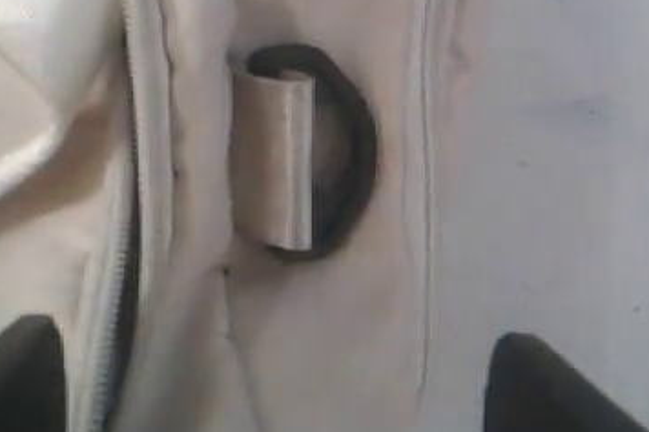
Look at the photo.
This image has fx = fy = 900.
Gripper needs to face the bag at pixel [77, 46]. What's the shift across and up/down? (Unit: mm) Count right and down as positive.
[-44, -24]
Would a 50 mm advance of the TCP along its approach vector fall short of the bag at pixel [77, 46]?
yep
